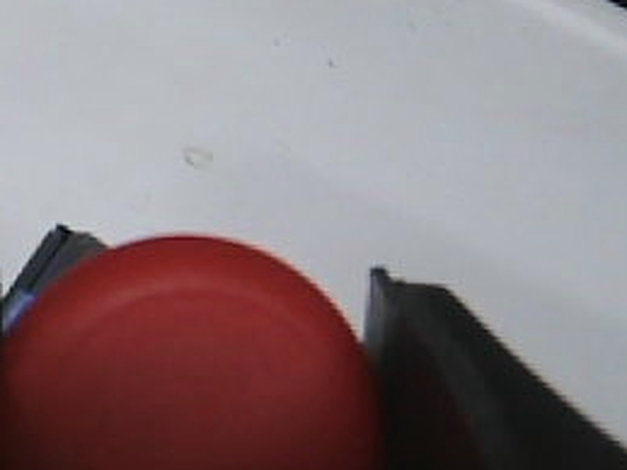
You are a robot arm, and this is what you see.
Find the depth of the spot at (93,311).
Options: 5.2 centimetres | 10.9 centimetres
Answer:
10.9 centimetres
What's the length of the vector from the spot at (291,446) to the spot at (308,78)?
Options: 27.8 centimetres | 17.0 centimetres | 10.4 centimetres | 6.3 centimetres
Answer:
27.8 centimetres
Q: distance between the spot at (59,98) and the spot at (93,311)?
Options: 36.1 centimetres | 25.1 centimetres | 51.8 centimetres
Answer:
25.1 centimetres
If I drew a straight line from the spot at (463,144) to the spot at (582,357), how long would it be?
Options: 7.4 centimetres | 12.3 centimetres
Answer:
7.4 centimetres
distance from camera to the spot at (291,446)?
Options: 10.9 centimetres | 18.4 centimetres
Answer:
10.9 centimetres
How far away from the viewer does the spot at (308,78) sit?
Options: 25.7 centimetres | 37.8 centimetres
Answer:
37.8 centimetres
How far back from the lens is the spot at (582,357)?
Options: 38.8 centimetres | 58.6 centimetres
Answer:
38.8 centimetres
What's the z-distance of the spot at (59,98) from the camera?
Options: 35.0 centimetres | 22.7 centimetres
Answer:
35.0 centimetres
